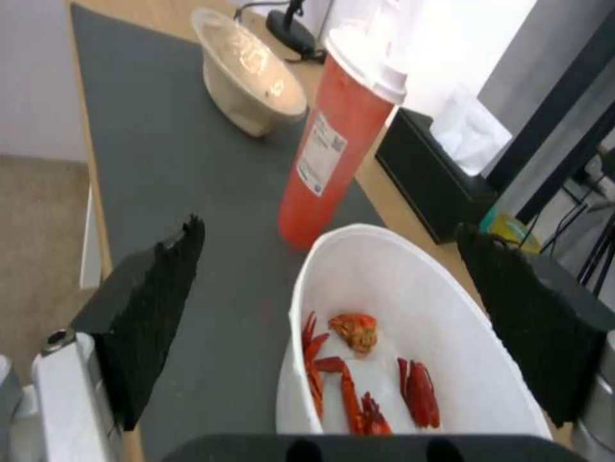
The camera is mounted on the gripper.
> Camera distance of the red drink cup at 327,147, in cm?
31.1 centimeters
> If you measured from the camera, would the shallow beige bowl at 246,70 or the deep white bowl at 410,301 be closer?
the deep white bowl
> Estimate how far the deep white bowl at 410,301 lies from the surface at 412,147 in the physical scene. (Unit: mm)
322 millimeters
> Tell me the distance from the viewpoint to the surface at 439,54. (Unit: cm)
73.1 centimeters
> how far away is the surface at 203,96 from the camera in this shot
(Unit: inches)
18.3 inches
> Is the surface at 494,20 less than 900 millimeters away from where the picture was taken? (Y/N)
Y
